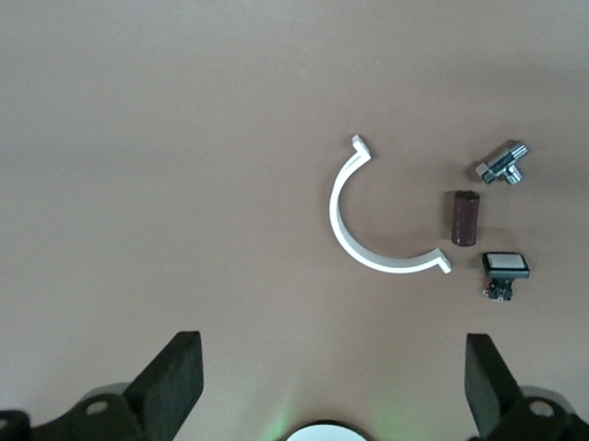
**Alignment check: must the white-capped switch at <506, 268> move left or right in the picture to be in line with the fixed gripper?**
left

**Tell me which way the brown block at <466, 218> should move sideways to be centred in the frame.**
left

